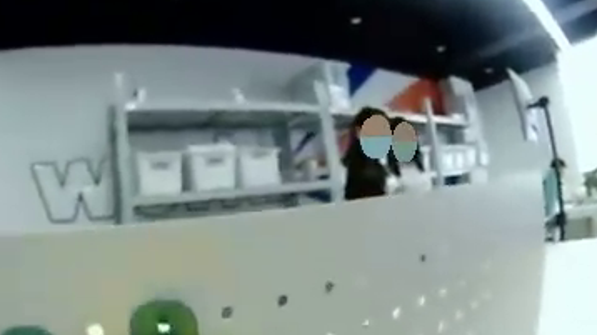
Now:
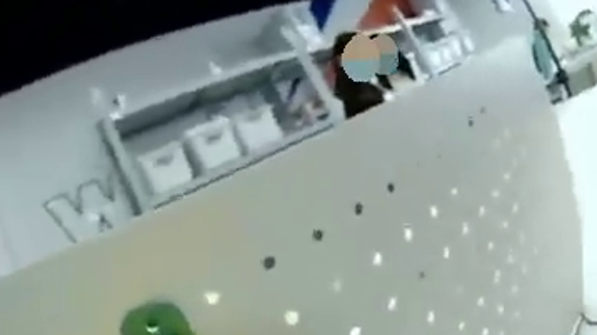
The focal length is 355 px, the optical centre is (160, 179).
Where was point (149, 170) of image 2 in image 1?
[142, 169]
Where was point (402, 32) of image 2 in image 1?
[426, 125]
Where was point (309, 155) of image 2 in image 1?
[340, 217]
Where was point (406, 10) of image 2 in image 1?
[436, 106]
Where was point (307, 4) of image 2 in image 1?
[346, 67]
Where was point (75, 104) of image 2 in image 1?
[96, 82]
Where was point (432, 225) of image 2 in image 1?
[416, 312]
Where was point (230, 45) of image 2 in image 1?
[261, 80]
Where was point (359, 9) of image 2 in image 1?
[393, 89]
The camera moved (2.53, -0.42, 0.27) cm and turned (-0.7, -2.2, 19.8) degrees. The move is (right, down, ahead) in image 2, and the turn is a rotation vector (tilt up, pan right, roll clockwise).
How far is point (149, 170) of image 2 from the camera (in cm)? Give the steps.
In image 1: (142, 169)
Lens distortion: small
Corrected for the turn = (142, 169) rotated by (0.7, 2.2, -19.8) degrees = (152, 169)
Disparity in x = 152 - 149 = 3 px, too small to triangulate
Estimated depth ≈ 204.0 cm
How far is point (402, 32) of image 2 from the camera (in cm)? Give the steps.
In image 1: (426, 125)
Lens distortion: too large to triangulate
Estimated depth ≈ 264.2 cm
